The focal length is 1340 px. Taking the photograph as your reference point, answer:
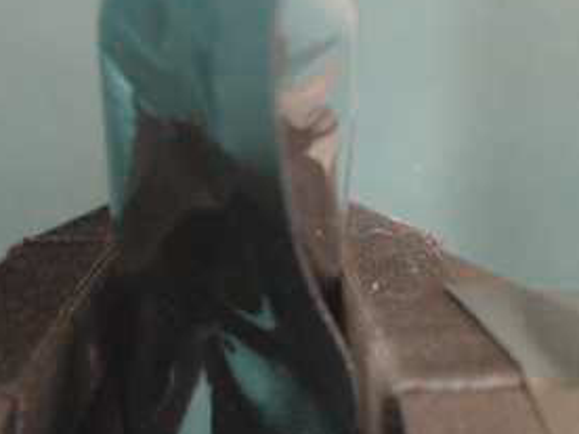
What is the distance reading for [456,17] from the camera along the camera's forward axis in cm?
18.9

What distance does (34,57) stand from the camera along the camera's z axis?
176mm

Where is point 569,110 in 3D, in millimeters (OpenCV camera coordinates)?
(38, -15, 182)

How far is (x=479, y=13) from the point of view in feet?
0.621

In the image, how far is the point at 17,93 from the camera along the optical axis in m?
0.173

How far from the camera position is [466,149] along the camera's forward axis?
177mm

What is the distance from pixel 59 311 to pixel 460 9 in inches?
4.12

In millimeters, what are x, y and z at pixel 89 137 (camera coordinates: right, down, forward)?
(-26, -10, 171)

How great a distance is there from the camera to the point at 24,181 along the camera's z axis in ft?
0.547

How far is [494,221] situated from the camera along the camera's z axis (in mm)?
172

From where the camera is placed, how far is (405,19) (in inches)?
7.38

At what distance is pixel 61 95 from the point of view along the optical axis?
174 mm

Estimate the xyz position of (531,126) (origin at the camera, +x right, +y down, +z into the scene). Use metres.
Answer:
(0.033, -0.012, 0.180)
